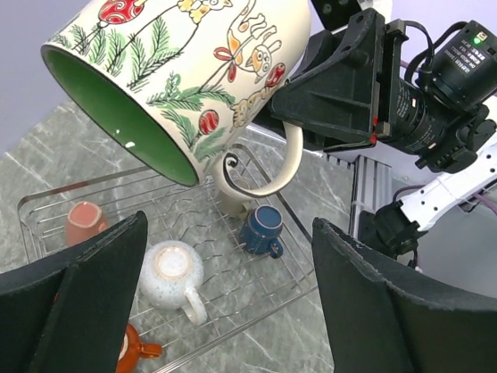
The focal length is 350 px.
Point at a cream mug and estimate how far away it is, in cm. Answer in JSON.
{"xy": [173, 59], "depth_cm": 14.7}
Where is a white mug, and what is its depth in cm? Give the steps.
Location: (170, 280)
Edge pixels: (169, 241), (173, 308)
Span in pixels = √((173 - 169)² + (308 - 241)²) = 67 px
Real span ≈ 9.5 cm
Depth = focal length × real span / span in pixels = 350 × 9.5 / 67 = 49.6 cm
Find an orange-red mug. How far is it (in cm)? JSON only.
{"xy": [133, 350], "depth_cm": 44.3}
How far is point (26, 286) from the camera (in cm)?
7.3
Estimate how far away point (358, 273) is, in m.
0.091
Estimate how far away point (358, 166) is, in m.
0.902
